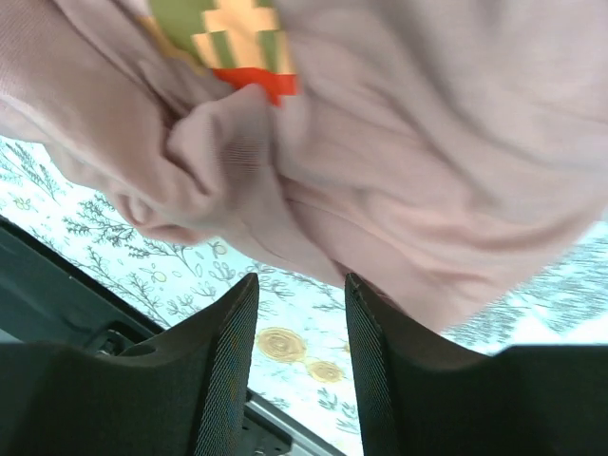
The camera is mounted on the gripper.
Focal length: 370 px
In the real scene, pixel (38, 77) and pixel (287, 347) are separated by 21.0 centimeters, point to point.
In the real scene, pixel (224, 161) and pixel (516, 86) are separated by 12.5 centimeters, point to point.
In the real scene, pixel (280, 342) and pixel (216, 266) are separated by 7.6 centimeters, point to point.
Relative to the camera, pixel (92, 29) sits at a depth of 14.9 centimeters.
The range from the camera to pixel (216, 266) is 23.5 centimeters.
